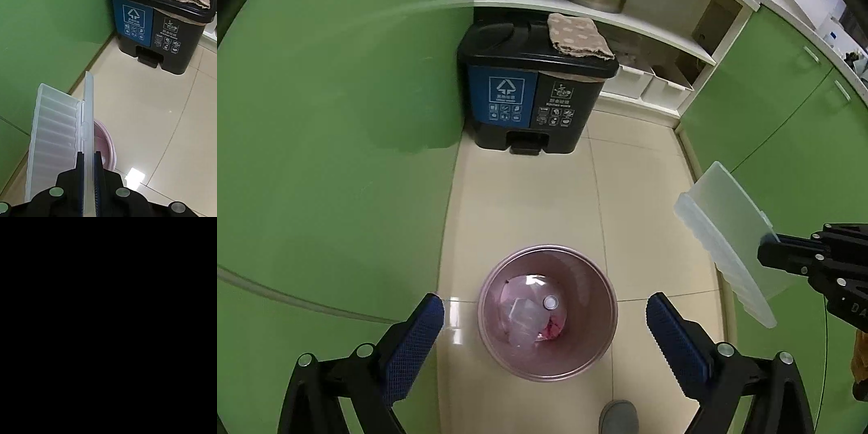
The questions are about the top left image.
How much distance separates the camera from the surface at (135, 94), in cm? 76.6
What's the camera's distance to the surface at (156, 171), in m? 0.630
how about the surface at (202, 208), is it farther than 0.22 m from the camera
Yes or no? Yes.
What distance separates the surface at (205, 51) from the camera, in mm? 844
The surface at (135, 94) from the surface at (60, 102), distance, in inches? 24.5
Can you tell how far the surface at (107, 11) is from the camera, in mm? 705
